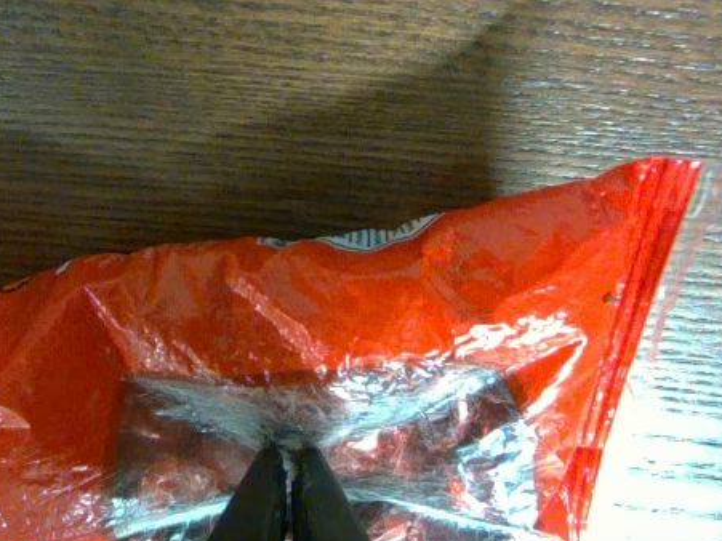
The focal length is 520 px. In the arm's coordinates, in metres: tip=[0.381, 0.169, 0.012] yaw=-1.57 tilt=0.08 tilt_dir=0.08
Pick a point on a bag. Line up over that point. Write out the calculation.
Bag: pixel (29, 423)
Going straight down, the gripper lands at: (287, 411)
Gap right in the image ≈ -0.041 m
Gap up in the image ≈ 0.016 m, ignoring height (the point only appears below the landing spot because of the viewpoint)
Image right, in the arm's axes = (cos(yaw), sin(yaw)) = (cos(-1.57), sin(-1.57)) = (0.001, -1.000)
Image up, in the arm's axes = (-sin(yaw), cos(yaw)) = (1.000, 0.001)
Move = gap right * image right + gap up * image up = -0.041 * (0.001, -1.000) + 0.016 * (1.000, 0.001) = (0.016, 0.041) m
Goal = tip + move = (0.381, 0.169) + (0.016, 0.041) = (0.397, 0.210) m
Distance to move = sqrt(0.016^2 + 0.041^2) = 0.044 m
Lined up to begin with (within 0.02 m)? 0.044 >= 0.02, so no
